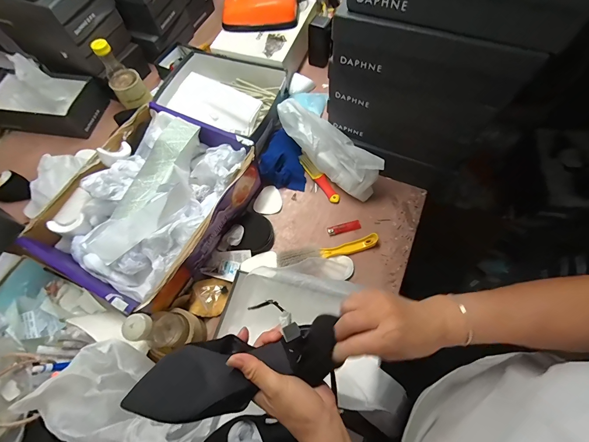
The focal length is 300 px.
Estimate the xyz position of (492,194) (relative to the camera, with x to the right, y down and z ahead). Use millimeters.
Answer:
(670, -91, 1004)

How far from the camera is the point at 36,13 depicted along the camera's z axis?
2.343 ft

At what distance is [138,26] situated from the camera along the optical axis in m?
0.86

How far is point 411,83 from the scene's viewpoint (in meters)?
0.50

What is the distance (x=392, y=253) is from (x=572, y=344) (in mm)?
377

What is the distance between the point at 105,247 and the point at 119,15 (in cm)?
70.4

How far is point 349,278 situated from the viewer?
0.65 metres

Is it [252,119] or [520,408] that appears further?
[252,119]

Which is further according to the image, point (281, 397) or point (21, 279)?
point (21, 279)

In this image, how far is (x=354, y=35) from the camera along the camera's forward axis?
46.7 centimetres

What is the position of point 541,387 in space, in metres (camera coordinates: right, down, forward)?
(0.214, 0.145, 0.257)

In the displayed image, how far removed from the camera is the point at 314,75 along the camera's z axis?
94.8 cm

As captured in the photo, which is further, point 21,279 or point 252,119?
point 252,119

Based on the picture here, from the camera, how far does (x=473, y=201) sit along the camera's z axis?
1040 mm

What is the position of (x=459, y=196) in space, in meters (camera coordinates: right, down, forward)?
(0.588, -0.088, 1.056)

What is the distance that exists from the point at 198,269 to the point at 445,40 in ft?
1.95

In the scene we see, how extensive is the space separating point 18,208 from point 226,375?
896 mm

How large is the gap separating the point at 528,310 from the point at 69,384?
0.63m

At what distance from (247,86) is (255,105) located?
0.09m

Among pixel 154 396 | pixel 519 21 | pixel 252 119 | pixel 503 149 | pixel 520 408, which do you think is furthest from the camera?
pixel 503 149

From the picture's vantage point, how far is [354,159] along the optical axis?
659 mm

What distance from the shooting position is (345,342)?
31.2cm

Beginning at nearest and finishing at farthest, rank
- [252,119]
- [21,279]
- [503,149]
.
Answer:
[21,279]
[252,119]
[503,149]
